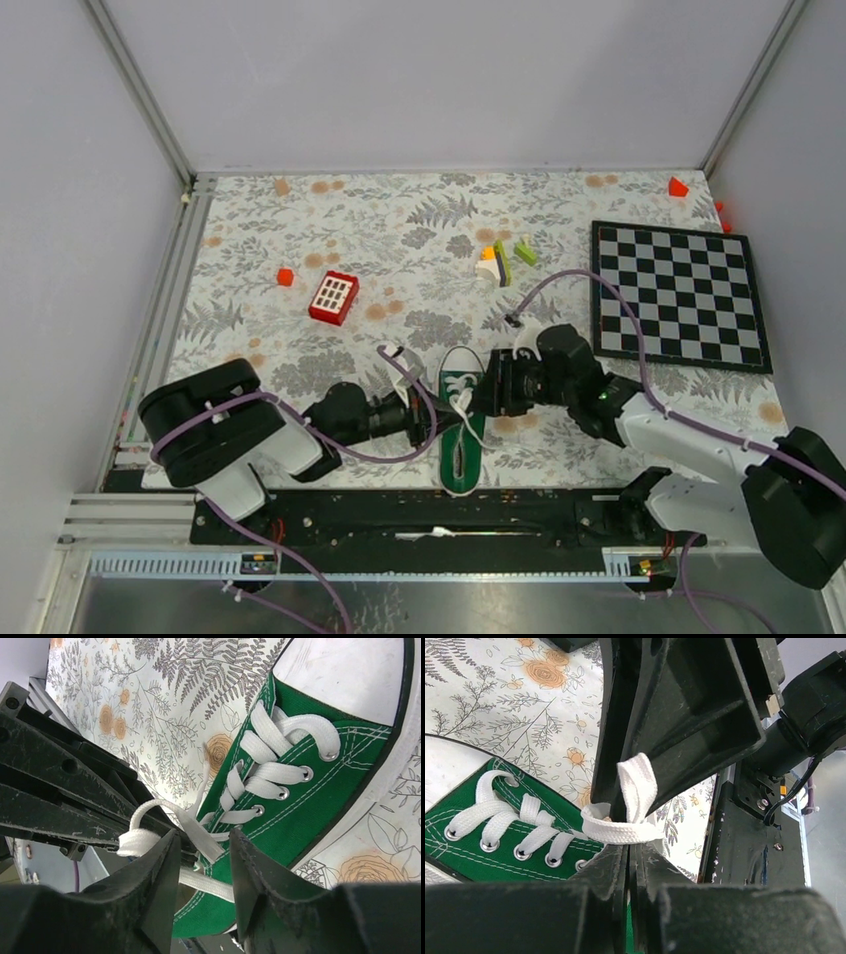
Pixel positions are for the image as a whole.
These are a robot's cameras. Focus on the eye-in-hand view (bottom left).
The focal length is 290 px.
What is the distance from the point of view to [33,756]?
0.447ft

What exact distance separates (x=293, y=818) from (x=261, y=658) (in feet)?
0.41

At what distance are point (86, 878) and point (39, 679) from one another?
0.45 m

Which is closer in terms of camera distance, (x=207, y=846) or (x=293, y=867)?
(x=207, y=846)

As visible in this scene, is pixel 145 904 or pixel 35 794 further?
pixel 35 794

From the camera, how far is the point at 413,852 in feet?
0.51

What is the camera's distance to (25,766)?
5.30 inches

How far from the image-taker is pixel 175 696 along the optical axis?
0.930ft

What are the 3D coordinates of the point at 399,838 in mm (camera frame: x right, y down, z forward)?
(107, 24, 161)

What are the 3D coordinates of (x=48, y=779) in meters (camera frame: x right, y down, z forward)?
(-0.080, -0.008, 0.139)

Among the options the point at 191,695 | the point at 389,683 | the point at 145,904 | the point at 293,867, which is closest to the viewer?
the point at 145,904

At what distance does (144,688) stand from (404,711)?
0.858 feet

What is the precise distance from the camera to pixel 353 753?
141 millimetres

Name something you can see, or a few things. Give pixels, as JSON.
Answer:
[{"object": "lace strand", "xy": [208, 844]}]

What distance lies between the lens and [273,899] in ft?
0.21

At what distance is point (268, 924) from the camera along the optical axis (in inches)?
2.67

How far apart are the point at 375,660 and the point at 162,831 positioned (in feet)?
0.43

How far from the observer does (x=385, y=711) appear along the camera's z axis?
13.1 centimetres
